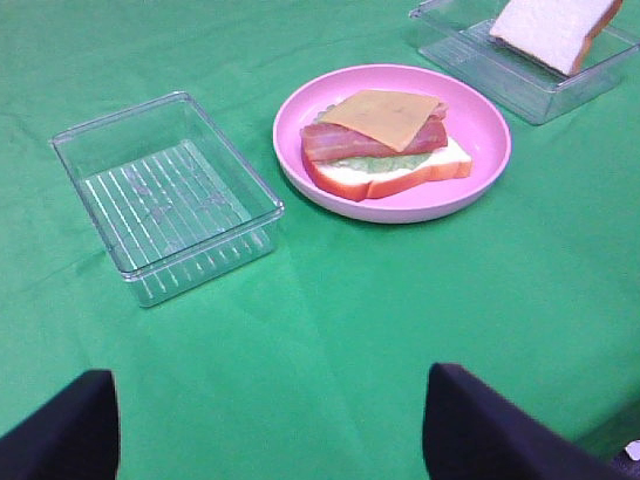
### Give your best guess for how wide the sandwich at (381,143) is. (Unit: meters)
Around 0.130m, I'd say.

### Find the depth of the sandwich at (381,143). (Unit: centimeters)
The sandwich at (381,143) sits about 51.0cm away.

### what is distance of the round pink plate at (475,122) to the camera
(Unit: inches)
21.7in or so.

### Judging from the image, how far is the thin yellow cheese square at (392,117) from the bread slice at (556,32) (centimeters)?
Looks like 22.9cm.

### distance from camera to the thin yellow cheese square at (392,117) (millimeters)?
Roughly 532mm from the viewpoint.

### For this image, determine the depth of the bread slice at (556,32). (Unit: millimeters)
That's 610mm.

